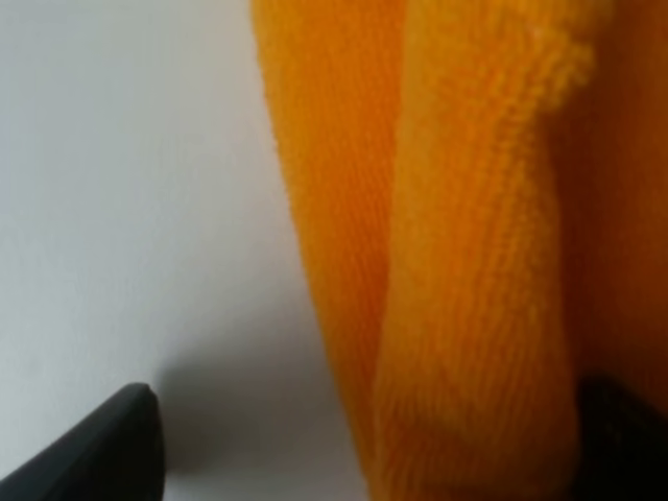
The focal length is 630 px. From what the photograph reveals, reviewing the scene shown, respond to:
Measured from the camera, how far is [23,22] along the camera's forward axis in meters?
0.115

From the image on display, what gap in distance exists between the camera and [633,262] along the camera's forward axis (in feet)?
0.347

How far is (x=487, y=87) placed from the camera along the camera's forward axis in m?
0.086

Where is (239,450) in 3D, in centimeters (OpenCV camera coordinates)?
(-1.7, 3.8, 11.9)

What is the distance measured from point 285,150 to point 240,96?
0.018m

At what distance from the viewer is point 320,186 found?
0.107 metres

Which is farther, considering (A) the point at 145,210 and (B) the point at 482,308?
(A) the point at 145,210

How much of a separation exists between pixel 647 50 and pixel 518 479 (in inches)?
2.75

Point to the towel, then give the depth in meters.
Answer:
(459,261), 0.090 meters

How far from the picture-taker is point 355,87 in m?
0.104

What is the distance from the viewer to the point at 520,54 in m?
0.085

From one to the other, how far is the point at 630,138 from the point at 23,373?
0.113 m

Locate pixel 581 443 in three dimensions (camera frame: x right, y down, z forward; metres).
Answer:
(0.039, 0.031, 0.100)

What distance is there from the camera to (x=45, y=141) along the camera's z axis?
4.53 inches

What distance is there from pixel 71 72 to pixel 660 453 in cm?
11.1

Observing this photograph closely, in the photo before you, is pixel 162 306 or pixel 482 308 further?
pixel 162 306

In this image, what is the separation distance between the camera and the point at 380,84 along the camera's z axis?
0.340 feet
